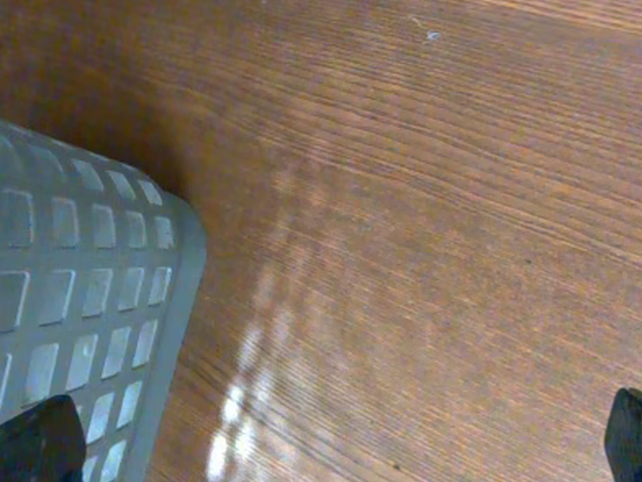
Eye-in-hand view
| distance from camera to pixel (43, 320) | 22.8 centimetres |
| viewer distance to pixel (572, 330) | 25.1 centimetres |
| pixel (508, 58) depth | 27.0 centimetres |
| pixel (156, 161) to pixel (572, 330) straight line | 28.4 centimetres |
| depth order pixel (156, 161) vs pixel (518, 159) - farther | pixel (156, 161) |
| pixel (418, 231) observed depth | 28.8 centimetres |
